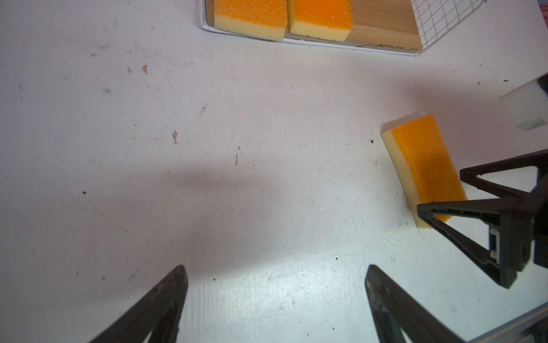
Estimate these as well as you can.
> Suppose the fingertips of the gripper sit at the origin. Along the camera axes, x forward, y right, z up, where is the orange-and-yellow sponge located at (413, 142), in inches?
(5.2, 6.5, 3.1)
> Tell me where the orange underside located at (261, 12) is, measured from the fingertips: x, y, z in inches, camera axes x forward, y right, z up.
(3.4, -0.5, 7.4)
